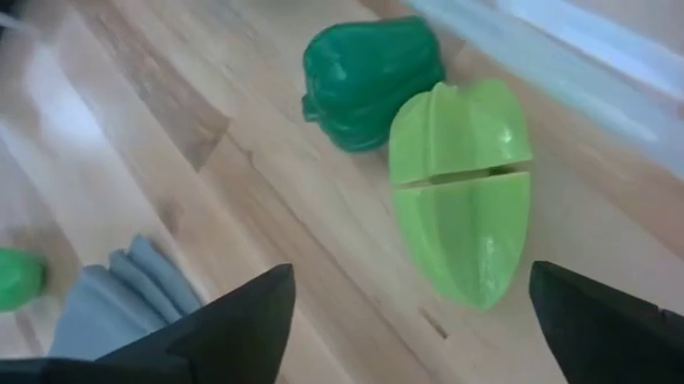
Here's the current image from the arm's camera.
Q1. In a y-up frame laid over the photo, is the y component of the offset vector from the light green ridged fruit at pixel (463,203) toward the dark green pepper at pixel (370,79) positive or negative?
A1. Positive

Q2. Would the right arm have the shorter reach to the light green ridged fruit at pixel (463,203), if arms stood at the photo's left and right edges?
A2. Yes

